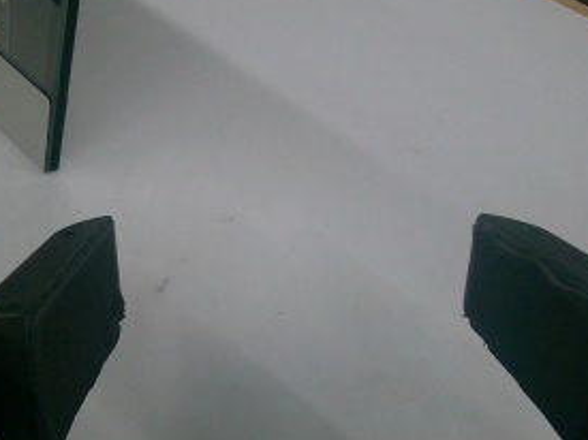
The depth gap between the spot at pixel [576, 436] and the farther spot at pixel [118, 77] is 11 cm.
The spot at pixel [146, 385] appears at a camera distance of 12 cm.
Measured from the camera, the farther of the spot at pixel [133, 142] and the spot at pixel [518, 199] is the spot at pixel [518, 199].
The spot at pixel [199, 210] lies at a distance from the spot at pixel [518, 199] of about 14 cm.
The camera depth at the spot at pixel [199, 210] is 16 cm.
